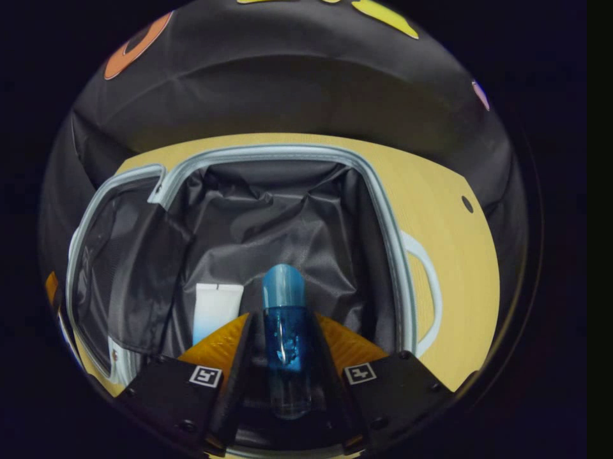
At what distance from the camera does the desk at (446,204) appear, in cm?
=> Approximately 34.2 centimeters.
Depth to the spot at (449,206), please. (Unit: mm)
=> Around 339 millimeters.
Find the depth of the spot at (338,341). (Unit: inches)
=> It's roughly 3.9 inches from the lens.
